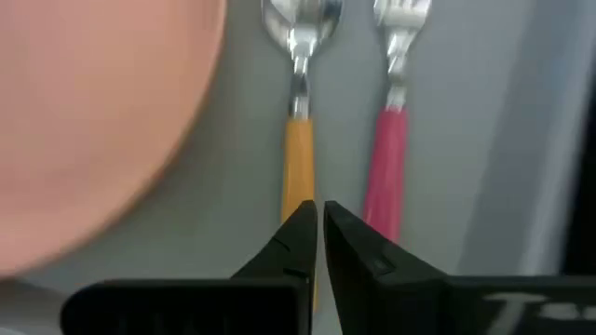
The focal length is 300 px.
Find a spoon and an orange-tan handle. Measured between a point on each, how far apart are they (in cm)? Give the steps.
Spoon: pixel (301, 21), depth: about 17.7 cm
Orange-tan handle: pixel (299, 164), depth: about 15.9 cm
Gap in the image plane: about 8.4 cm
Depth gap = 17.7 - 15.9 = 1.8 cm
Total distance = sqrt(gap in the image plane^2 + depth gap^2) = sqrt(8.4^2 + 1.8^2) = 8.6 cm
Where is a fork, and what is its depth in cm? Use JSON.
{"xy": [400, 14], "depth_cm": 17.6}
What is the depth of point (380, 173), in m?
0.160
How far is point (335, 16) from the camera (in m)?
0.174
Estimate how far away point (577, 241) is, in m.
0.156
